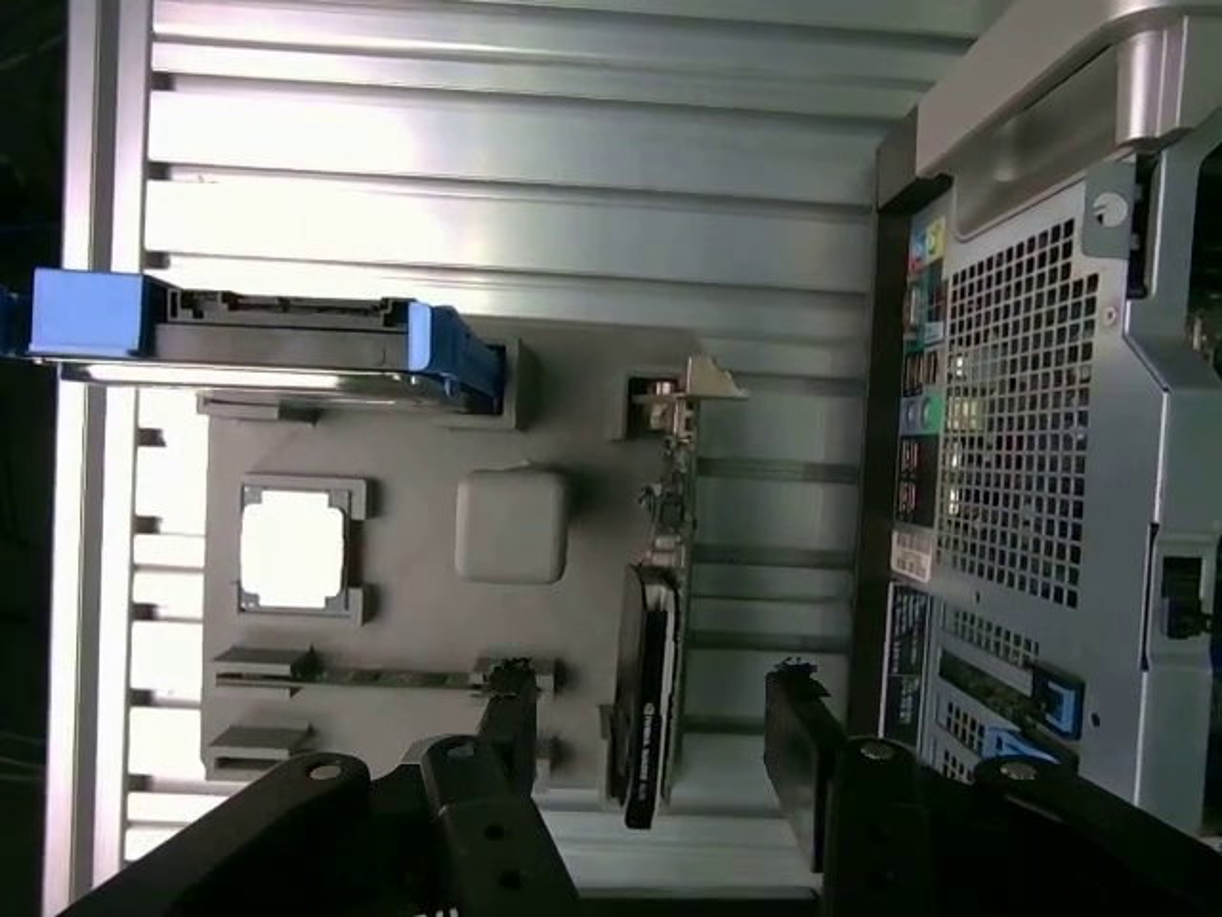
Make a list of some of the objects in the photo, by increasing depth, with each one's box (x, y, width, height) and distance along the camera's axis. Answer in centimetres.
- silver computer case: [892, 0, 330, 833]; 20.8 cm
- gray mounting plate: [202, 321, 497, 468]; 33.7 cm

